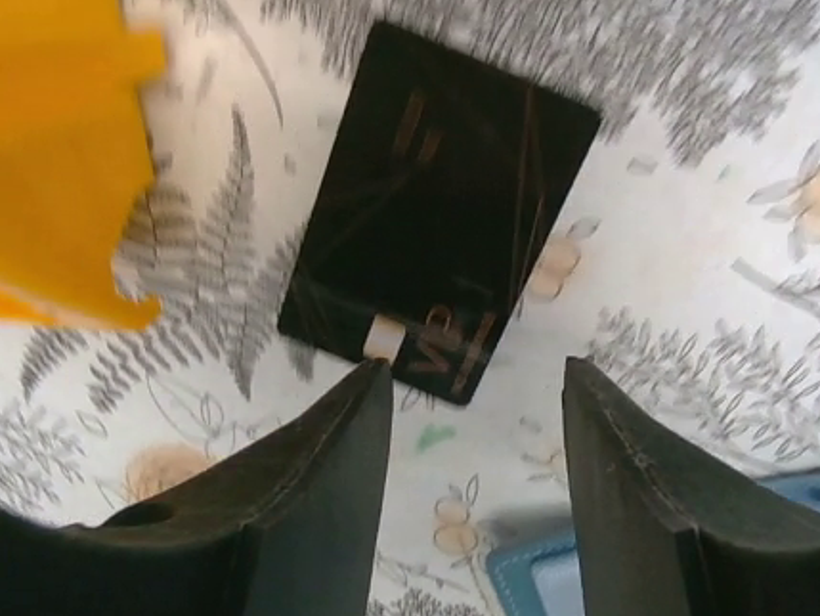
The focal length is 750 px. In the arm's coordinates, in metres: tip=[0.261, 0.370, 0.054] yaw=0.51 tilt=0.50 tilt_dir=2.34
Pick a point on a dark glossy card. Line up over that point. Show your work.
Dark glossy card: at (457, 155)
Spot straight below the gripper: (497, 303)
Error right in the picture ≈ -0.010 m
Error up in the picture ≈ 0.036 m
Picture right, in the arm's axes = (cos(yaw), sin(yaw)) = (cos(0.51), sin(0.51)) = (0.873, 0.488)
Picture up, in the arm's axes = (-sin(yaw), cos(yaw)) = (-0.488, 0.873)
Move = error right × picture right + error up × picture up = -0.010 × (0.873, 0.488) + 0.036 × (-0.488, 0.873) = (-0.026, 0.027) m
Target = tip + move = (0.261, 0.370) + (-0.026, 0.027) = (0.235, 0.397) m
Distance to move = √((-0.026)² + 0.027²) = 0.037 m
Already lined up (within 0.02 m)? 0.037 ≥ 0.02, so no
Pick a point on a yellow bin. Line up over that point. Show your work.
Yellow bin: at (8, 132)
Spot straight below the gripper: (497, 303)
Error right in the picture ≈ -0.072 m
Error up in the picture ≈ 0.051 m
Picture right, in the arm's axes = (cos(yaw), sin(yaw)) = (cos(0.51), sin(0.51)) = (0.873, 0.488)
Picture up, in the arm's axes = (-sin(yaw), cos(yaw)) = (-0.488, 0.873)
Move = error right × picture right + error up × picture up = -0.072 × (0.873, 0.488) + 0.051 × (-0.488, 0.873) = (-0.088, 0.009) m
Target = tip + move = (0.261, 0.370) + (-0.088, 0.009) = (0.173, 0.379) m
Distance to move = √((-0.088)² + 0.009²) = 0.088 m
Already lined up (within 0.02 m)? 0.088 ≥ 0.02, so no
